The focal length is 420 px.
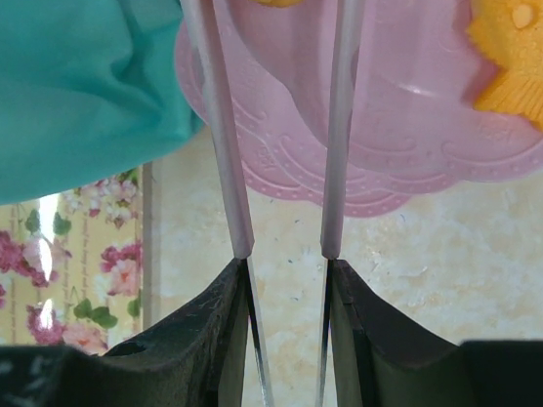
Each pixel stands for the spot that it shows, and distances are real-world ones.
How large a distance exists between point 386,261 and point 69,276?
0.268m

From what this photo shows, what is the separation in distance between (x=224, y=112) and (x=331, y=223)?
5.3 centimetres

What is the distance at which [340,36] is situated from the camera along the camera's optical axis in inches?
4.89

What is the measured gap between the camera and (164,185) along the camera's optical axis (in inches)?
14.07

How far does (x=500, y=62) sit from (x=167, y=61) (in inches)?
10.25

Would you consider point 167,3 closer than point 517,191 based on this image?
Yes

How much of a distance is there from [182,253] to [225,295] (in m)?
0.268

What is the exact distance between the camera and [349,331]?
0.083 metres

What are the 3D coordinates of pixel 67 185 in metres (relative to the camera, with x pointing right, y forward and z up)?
(-0.125, 0.271, 0.011)

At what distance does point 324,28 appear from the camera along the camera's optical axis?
0.134 meters

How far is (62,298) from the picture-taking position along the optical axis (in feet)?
1.209

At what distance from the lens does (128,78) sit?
12.51 inches

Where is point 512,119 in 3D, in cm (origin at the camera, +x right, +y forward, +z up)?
(8.5, 14.3, 3.0)

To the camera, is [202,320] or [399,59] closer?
[202,320]

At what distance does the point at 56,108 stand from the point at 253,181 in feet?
0.488

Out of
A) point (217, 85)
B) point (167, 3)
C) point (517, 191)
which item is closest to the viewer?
point (217, 85)

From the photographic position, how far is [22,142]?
0.772ft

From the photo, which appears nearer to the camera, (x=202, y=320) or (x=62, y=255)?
(x=202, y=320)

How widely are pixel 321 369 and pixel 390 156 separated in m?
0.283

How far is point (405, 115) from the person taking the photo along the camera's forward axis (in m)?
0.144

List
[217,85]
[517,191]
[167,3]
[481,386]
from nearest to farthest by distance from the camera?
[481,386], [217,85], [167,3], [517,191]

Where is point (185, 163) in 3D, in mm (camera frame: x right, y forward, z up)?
(-70, 354, 33)

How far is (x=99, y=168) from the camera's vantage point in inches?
11.27
